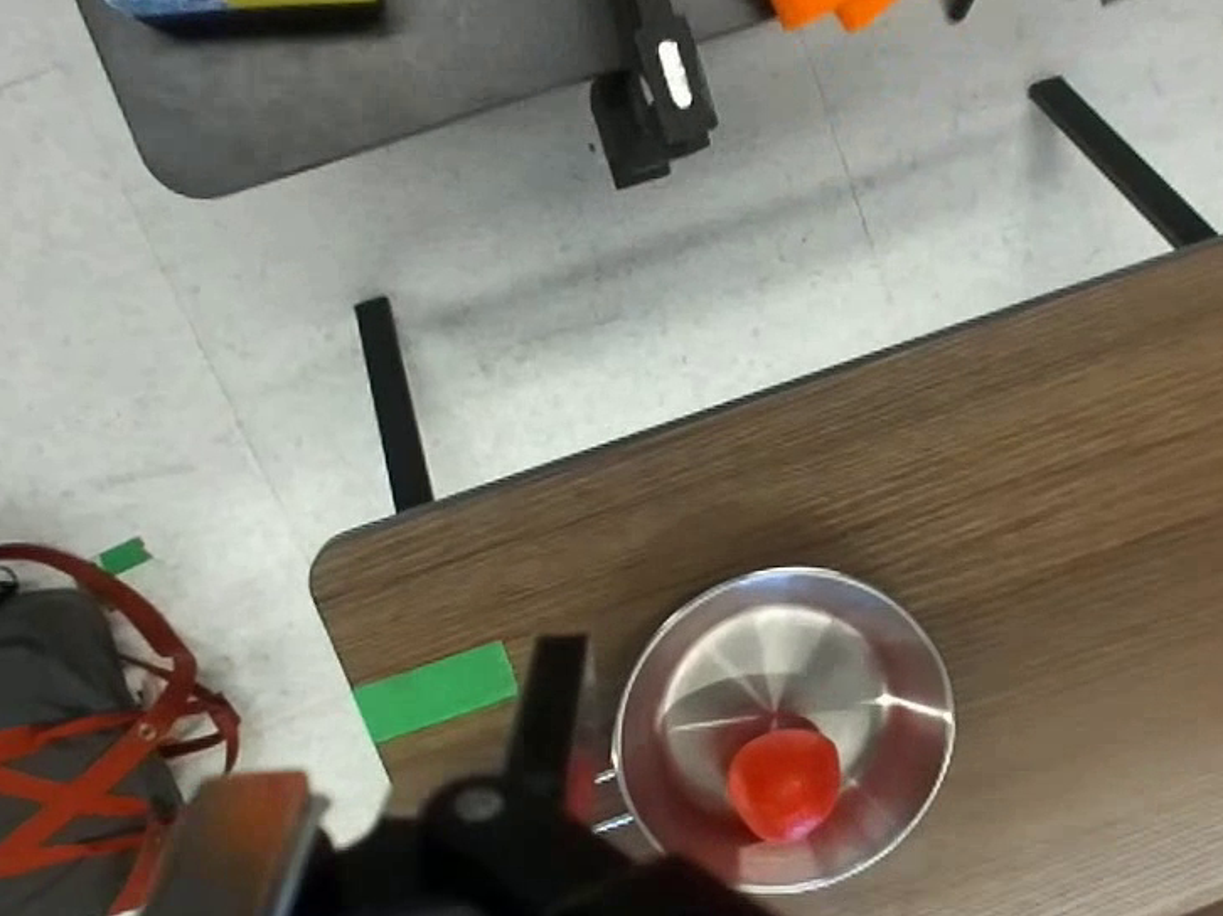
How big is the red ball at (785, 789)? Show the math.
True size ≈ 4.7 cm
Opposite edges: (785, 729), (785, 842)
Size in pixels = 842 - 729 = 113 px
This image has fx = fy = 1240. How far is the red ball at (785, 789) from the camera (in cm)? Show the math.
Distance = focal length * true size / size in pixels = 1240 * 4.7 / 113 = 51.6 cm
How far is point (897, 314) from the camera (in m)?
1.192
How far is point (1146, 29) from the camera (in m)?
1.150
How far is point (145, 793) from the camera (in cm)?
107.9
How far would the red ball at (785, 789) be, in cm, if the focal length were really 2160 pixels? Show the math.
Distance = focal length * true size / size in pixels = 2160 * 4.7 / 113 = 89.8 cm
